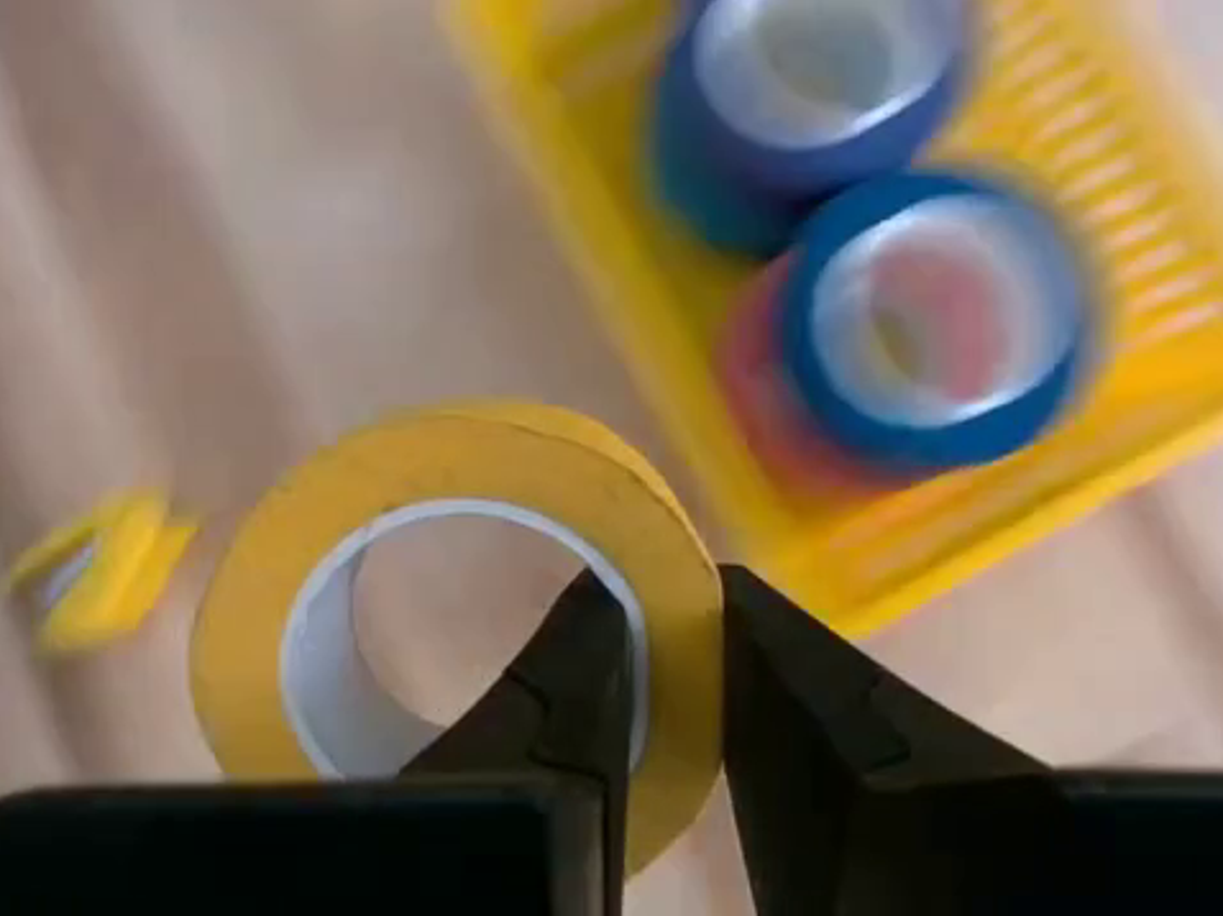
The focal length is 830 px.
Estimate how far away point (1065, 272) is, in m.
0.160
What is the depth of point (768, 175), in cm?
17.2
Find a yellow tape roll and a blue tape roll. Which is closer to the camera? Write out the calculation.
Yellow tape roll: pixel (507, 459), depth ≈ 9.1 cm
Blue tape roll: pixel (917, 446), depth ≈ 15.8 cm
Compare the depths: 9.1 < 15.8
Answer: yellow tape roll
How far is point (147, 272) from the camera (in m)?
0.219
